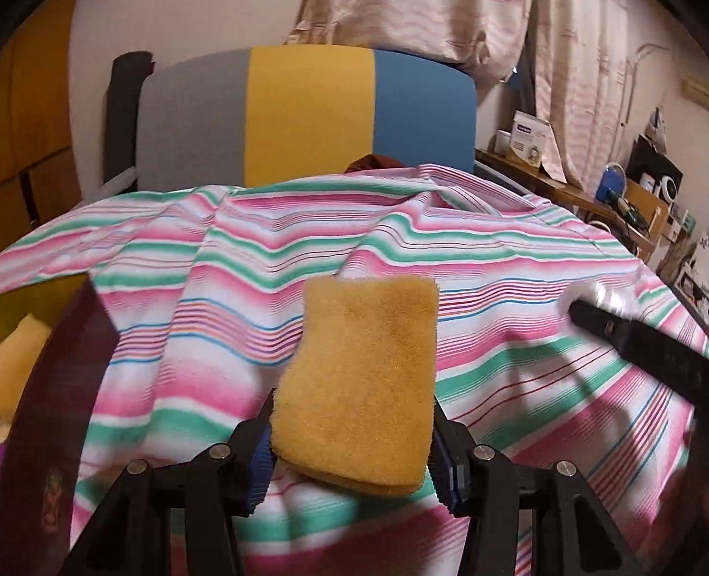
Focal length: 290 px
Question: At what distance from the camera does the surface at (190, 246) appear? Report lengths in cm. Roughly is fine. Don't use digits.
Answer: twenty-four centimetres

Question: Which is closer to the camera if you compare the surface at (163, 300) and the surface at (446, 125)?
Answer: the surface at (163, 300)

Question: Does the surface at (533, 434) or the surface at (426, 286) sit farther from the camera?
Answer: the surface at (533, 434)

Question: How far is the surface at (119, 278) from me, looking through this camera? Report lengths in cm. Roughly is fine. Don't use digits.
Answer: nineteen centimetres

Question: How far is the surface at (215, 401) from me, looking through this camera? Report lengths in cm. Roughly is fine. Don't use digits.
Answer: twelve centimetres

